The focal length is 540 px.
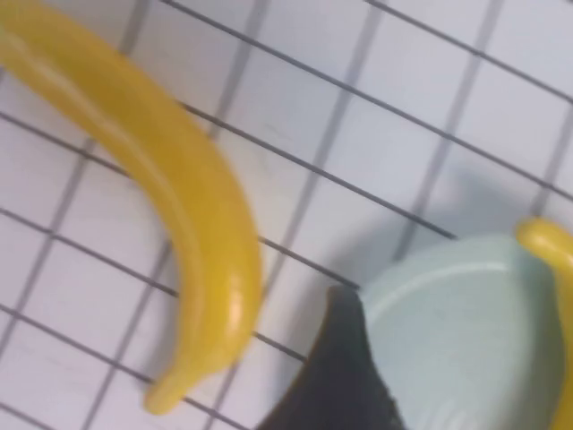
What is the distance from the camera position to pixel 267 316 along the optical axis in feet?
0.80

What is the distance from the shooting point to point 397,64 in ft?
0.84

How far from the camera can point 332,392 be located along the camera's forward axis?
0.07 metres

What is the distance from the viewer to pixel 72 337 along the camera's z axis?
0.24m

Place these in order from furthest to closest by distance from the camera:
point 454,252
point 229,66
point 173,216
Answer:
point 229,66 > point 454,252 > point 173,216

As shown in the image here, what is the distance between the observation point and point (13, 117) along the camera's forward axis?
0.792ft

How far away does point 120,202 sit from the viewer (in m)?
0.24

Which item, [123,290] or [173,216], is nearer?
[173,216]

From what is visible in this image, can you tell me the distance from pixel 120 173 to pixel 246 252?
0.07 meters

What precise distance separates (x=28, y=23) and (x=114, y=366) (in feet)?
0.47

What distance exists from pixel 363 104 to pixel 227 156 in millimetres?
69

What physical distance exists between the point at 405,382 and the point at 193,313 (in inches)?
3.94

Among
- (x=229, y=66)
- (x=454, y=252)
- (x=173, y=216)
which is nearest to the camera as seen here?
(x=173, y=216)

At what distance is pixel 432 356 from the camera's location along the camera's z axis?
0.24 meters

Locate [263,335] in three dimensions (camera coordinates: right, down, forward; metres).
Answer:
(-0.007, 0.052, 0.243)

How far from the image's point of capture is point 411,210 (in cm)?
24.5

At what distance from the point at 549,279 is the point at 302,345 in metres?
0.11

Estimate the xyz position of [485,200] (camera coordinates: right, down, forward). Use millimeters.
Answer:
(94, -9, 246)

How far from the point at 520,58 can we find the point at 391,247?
111mm

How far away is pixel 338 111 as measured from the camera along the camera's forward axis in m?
0.25

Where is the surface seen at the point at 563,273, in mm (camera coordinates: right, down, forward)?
(116, 21, 221)

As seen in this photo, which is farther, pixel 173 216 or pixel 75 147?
pixel 75 147
